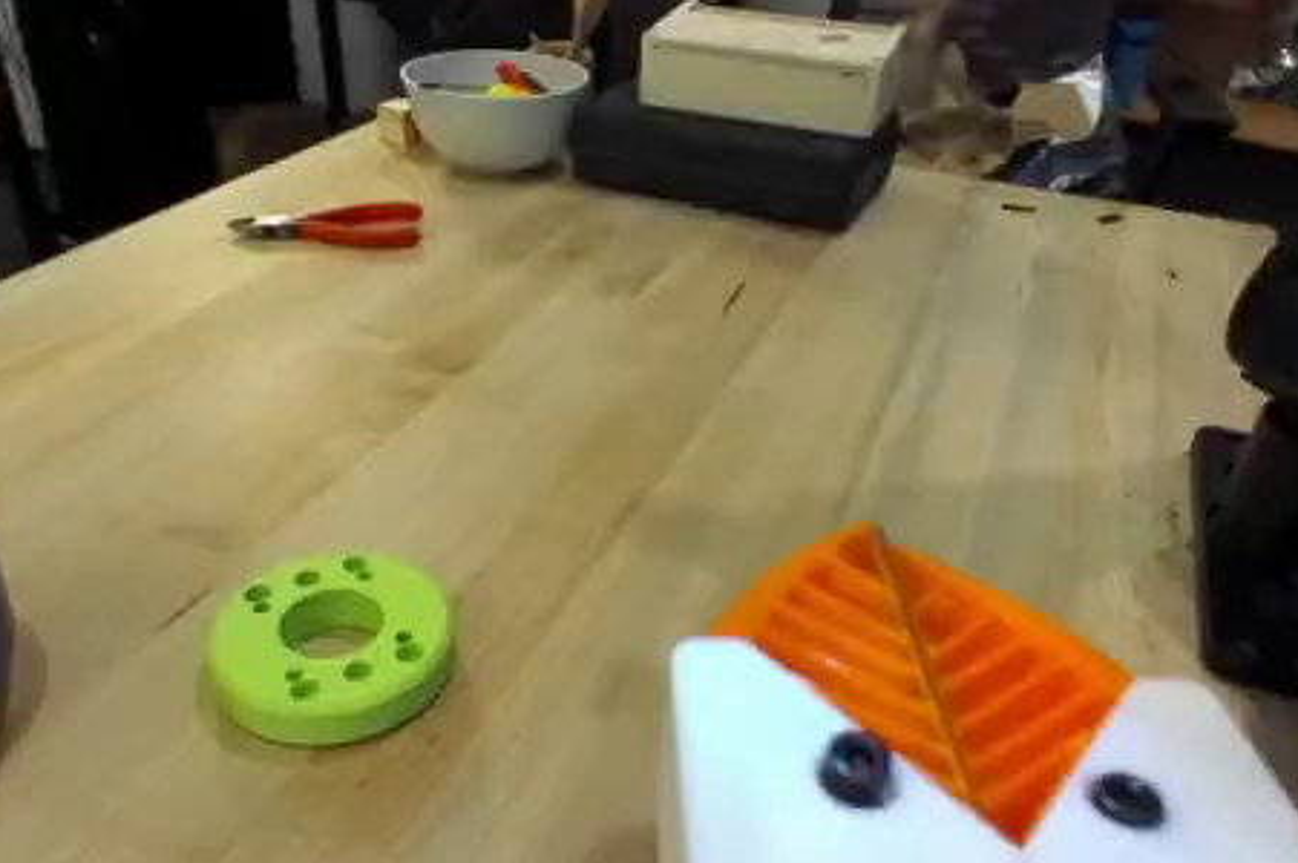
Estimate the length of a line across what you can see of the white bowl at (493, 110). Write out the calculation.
Real size ≈ 12.2 cm
Edges: (413, 112), (571, 112)
Apparent size = 571 - 413 = 158 px
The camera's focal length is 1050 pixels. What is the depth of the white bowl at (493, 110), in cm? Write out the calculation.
Depth = focal length · real size / apparent size = 1050 · 12.2 / 158 = 81.1 cm
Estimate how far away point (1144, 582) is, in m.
0.461
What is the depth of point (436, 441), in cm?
52.6
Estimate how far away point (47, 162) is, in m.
2.515
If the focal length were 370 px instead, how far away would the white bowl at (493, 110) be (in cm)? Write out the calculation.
Depth = focal length · real size / apparent size = 370 · 12.2 / 158 = 28.6 cm
